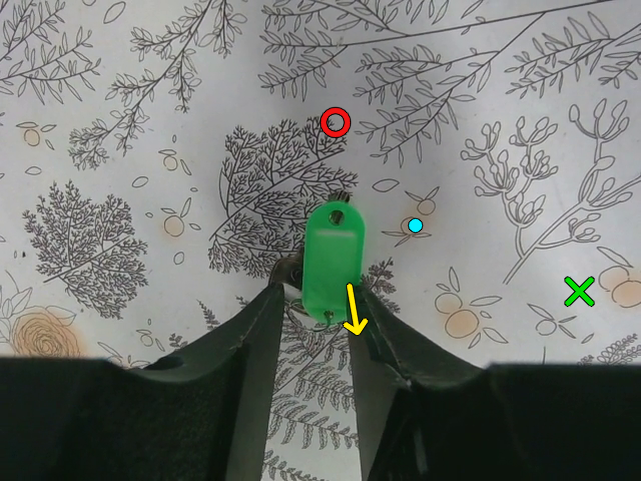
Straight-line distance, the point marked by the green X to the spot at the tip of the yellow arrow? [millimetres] 87 millimetres
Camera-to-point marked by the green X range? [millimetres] 139 millimetres
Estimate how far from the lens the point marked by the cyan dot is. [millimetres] 144 millimetres
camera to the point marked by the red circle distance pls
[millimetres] 140 millimetres
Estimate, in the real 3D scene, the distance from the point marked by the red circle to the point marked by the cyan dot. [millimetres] 48 millimetres
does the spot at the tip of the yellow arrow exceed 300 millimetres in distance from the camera No
